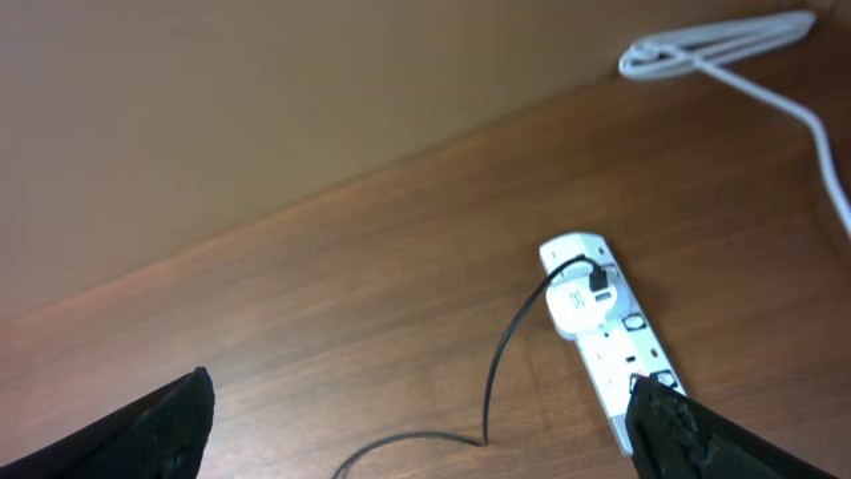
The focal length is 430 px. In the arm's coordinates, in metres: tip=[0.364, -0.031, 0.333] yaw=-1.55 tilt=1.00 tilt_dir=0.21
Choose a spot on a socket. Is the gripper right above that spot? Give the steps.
Socket: pixel (621, 351)
Spot straight below the gripper: (527, 474)
Error right in the picture: about 0.094 m
Error up in the picture: about 0.094 m
Picture right, in the arm's axes = (cos(yaw), sin(yaw)) = (cos(-1.55), sin(-1.55)) = (0.021, -1.000)
Picture up, in the arm's axes = (-sin(yaw), cos(yaw)) = (1.000, 0.021)
Move = error right * picture right + error up * picture up = 0.094 * (0.021, -1.000) + 0.094 * (1.000, 0.021) = (0.096, -0.092) m
Goal = tip + move = (0.364, -0.031) + (0.096, -0.092) = (0.460, -0.123) m
Length of the move = sqrt(0.096^2 + (-0.092)^2) = 0.133 m
Lined up (within 0.02 m)? 0.133 >= 0.02, so no
